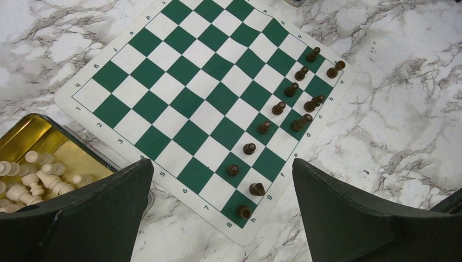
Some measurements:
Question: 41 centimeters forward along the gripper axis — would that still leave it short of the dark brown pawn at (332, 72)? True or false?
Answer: false

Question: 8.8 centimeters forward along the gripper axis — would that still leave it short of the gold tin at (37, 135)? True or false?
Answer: true

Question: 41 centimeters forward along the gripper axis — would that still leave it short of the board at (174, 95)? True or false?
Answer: false

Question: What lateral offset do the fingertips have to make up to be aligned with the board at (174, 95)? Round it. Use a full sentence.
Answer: The left/right gap between the gripper fingers and the board at (174, 95) measures 8 centimeters to the left.

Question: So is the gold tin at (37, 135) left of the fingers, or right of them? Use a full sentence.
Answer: To line up with the gold tin at (37, 135), the gripper must shift left.

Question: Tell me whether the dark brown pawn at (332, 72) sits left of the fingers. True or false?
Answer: false

